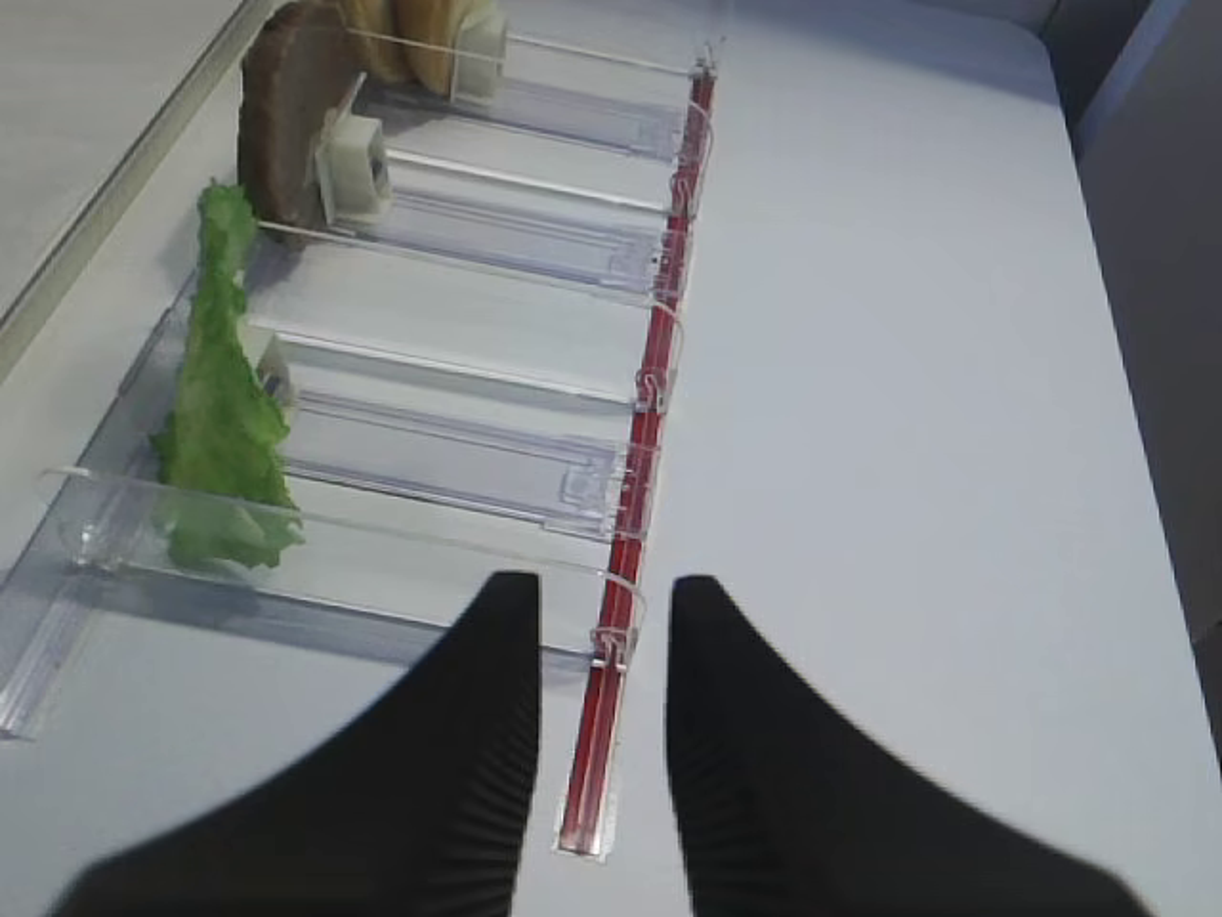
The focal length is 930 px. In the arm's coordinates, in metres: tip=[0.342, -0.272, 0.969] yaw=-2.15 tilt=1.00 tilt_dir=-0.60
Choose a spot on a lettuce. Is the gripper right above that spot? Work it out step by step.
Lettuce: at (222, 434)
Spot straight below the gripper: (588, 878)
Gap right in the picture ≈ -0.105 m
Gap up in the picture ≈ 0.100 m
Picture right, in the arm's axes = (cos(yaw), sin(yaw)) = (cos(-2.15), sin(-2.15)) = (-0.547, -0.837)
Picture up, in the arm's axes = (-sin(yaw), cos(yaw)) = (0.837, -0.547)
Move = gap right * picture right + gap up * picture up = -0.105 * (-0.547, -0.837) + 0.100 * (0.837, -0.547) = (0.141, 0.033) m
Target = tip + move = (0.342, -0.272) + (0.141, 0.033) = (0.483, -0.239) m
Length of the move = sqrt(0.141^2 + 0.033^2) = 0.145 m
Lined up (within 0.02 m)? 0.145 >= 0.02, so no
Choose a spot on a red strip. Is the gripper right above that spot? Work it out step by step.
Red strip: at (604, 688)
Spot straight below the gripper: (588, 878)
Gap right in the picture ≈ 0.004 m
Gap up in the picture ≈ 0.054 m
Picture right, in the arm's axes = (cos(yaw), sin(yaw)) = (cos(-2.15), sin(-2.15)) = (-0.547, -0.837)
Picture up, in the arm's axes = (-sin(yaw), cos(yaw)) = (0.837, -0.547)
Move = gap right * picture right + gap up * picture up = 0.004 * (-0.547, -0.837) + 0.054 * (0.837, -0.547) = (0.043, -0.033) m
Target = tip + move = (0.342, -0.272) + (0.043, -0.033) = (0.385, -0.305) m
Length of the move = sqrt(0.043^2 + (-0.033)^2) = 0.054 m
Lined up (within 0.02 m)? 0.054 >= 0.02, so no
